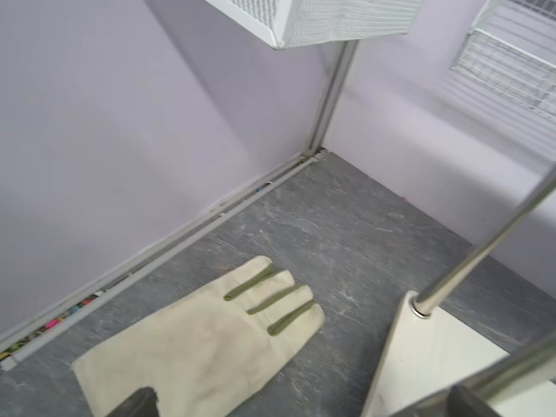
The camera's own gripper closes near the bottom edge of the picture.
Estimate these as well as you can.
**how much left or right till im lined up with the glove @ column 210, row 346
A: left by 0.091m B: right by 0.091m**
A

**What's the approach distance from the fingertips to the glove?
A: 0.174m B: 0.119m C: 0.254m**
A

